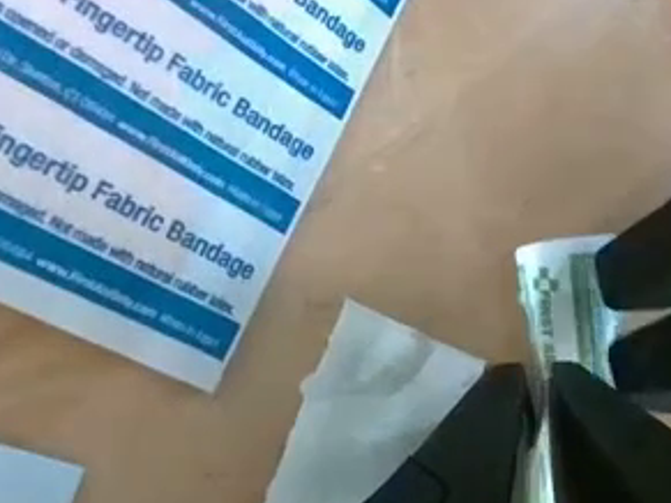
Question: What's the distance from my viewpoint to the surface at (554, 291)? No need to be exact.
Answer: Approx. 11 cm.

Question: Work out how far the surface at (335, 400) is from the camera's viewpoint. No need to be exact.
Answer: Approx. 10 cm.

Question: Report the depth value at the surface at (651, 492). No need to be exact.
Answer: Approx. 6 cm.

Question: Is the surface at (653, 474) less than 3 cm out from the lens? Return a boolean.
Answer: False

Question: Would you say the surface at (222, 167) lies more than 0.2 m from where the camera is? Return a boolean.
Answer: False

